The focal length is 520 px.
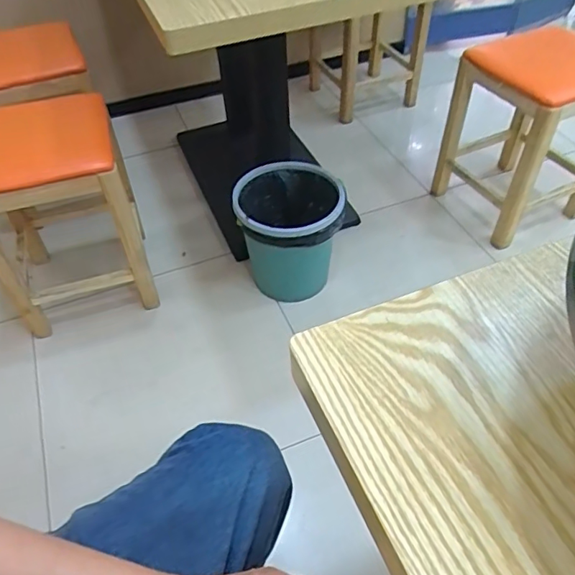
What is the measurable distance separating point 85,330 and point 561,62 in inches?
58.05

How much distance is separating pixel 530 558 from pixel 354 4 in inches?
33.69

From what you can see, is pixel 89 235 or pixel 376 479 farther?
pixel 89 235

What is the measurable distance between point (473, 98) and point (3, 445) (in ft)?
4.835

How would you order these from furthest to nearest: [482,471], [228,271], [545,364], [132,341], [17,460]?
1. [228,271]
2. [132,341]
3. [17,460]
4. [545,364]
5. [482,471]

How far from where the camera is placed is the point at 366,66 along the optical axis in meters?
2.365

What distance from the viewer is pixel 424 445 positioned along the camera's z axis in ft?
0.963

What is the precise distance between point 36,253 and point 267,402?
30.01 inches

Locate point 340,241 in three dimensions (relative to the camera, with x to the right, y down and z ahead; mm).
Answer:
(170, -147, 1664)

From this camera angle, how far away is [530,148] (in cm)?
121.2

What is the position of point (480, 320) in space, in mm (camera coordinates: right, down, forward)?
(133, 23, 356)

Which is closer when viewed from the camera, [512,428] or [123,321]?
[512,428]

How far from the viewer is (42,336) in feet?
4.091

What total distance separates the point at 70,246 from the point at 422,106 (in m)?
1.489

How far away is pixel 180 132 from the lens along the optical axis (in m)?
1.930

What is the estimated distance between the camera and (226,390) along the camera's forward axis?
3.849 feet

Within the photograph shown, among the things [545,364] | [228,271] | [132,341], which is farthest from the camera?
[228,271]

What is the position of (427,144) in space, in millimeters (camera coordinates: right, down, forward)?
(601, -614, 2219)

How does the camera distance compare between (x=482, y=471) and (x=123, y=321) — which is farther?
(x=123, y=321)

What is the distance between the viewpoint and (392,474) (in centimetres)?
28.4

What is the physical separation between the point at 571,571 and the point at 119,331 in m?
1.172

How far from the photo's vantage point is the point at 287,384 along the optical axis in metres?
1.168

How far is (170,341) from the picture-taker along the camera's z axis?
1.254m
